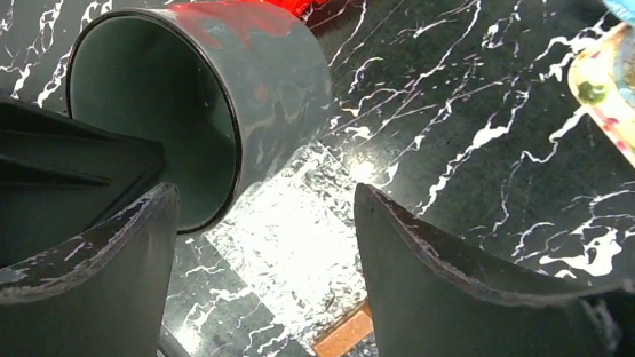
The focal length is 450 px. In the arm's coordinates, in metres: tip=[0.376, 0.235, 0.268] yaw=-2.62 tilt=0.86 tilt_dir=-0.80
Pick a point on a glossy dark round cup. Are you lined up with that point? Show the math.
Glossy dark round cup: pixel (219, 80)
Going straight down, the gripper lands at: (352, 145)
Error right in the image: about -0.013 m
Error up in the image: about 0.037 m
Image right, in the arm's axes = (cos(yaw), sin(yaw)) = (cos(-2.62), sin(-2.62)) = (-0.867, -0.498)
Image up, in the arm's axes = (-sin(yaw), cos(yaw)) = (0.498, -0.867)
Move = error right * image right + error up * image up = -0.013 * (-0.867, -0.498) + 0.037 * (0.498, -0.867) = (0.030, -0.026) m
Target = tip + move = (0.376, 0.235) + (0.030, -0.026) = (0.406, 0.209) m
Distance to move = sqrt(0.030^2 + (-0.026)^2) = 0.040 m
Lined up (within 0.02 m)? 0.040 >= 0.02, so no
